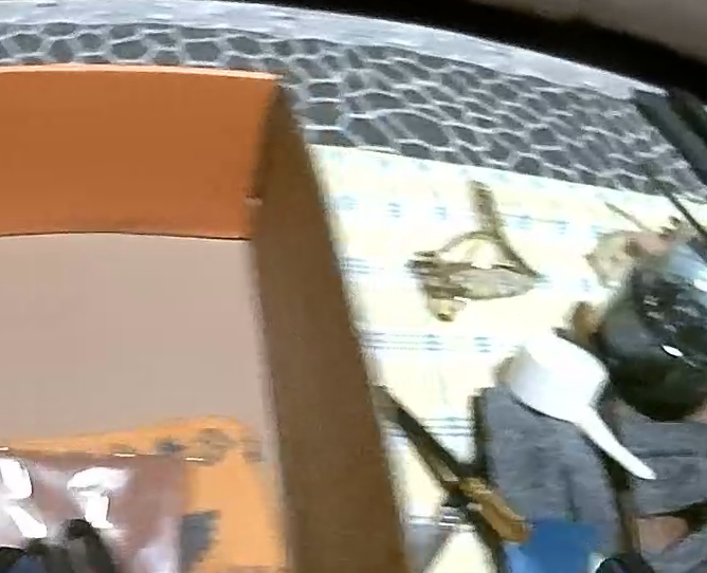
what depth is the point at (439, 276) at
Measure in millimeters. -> 350
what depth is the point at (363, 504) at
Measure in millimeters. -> 174
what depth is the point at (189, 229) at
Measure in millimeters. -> 314
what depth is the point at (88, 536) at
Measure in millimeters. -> 186
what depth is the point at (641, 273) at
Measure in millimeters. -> 324
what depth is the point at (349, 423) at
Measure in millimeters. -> 189
